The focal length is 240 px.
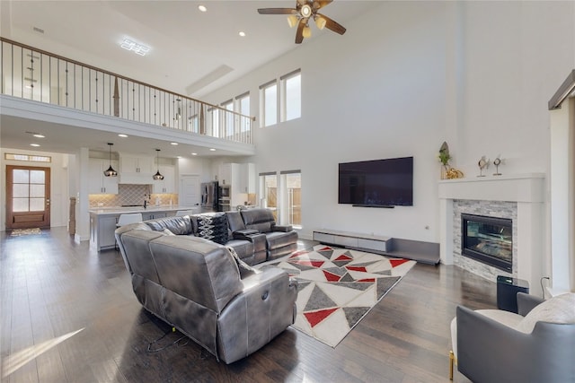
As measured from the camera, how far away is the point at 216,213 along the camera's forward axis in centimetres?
478

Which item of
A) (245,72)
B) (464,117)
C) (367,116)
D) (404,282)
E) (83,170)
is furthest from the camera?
(245,72)

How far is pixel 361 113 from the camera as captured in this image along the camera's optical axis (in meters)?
5.75

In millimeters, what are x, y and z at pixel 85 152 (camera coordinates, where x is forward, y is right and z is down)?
(6840, -5708, -1119)

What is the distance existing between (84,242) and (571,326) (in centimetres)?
859

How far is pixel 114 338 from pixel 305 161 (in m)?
5.57

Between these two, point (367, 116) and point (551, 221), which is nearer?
point (551, 221)

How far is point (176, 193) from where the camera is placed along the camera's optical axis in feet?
30.7

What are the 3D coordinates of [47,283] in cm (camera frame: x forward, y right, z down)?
(355, -353, 136)

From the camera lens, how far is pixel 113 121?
16.4 ft

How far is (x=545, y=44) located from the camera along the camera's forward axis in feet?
9.12

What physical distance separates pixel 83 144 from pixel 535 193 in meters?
9.23

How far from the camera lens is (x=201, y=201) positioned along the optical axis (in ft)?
31.0

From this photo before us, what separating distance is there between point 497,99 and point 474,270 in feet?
8.99

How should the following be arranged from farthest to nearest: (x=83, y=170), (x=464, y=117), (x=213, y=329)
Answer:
(x=83, y=170) > (x=464, y=117) > (x=213, y=329)

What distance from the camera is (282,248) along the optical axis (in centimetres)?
503

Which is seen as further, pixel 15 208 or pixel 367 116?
pixel 15 208

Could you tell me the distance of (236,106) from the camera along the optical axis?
9.00m

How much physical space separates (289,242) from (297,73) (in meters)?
5.06

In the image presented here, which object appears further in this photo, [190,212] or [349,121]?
[190,212]

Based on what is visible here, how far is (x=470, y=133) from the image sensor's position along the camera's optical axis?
422cm

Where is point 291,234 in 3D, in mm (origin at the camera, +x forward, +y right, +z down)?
(5301, 89, 946)

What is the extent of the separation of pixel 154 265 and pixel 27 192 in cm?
1043
